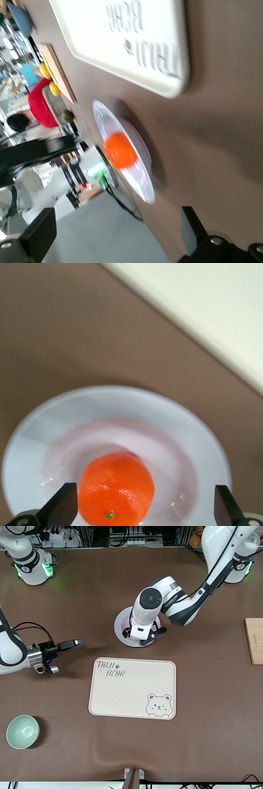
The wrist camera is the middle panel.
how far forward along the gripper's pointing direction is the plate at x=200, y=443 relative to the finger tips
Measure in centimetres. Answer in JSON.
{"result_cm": 5.1}

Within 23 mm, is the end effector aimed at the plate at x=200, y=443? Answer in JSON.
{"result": false}

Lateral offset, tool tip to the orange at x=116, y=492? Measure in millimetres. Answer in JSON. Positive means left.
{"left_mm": 27}

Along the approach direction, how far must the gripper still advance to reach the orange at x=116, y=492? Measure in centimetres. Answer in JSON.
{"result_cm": 2.7}

